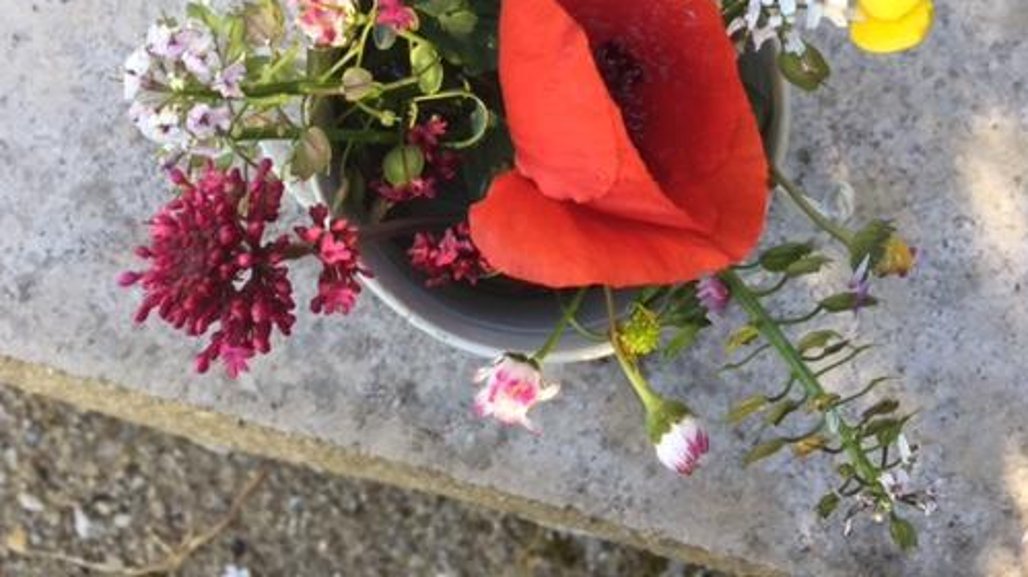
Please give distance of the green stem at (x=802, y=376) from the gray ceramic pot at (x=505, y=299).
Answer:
7.1 centimetres
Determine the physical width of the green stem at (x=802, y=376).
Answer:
0.3 centimetres
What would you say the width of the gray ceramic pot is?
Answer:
9.0 centimetres
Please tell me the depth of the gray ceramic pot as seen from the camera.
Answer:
48.4 centimetres
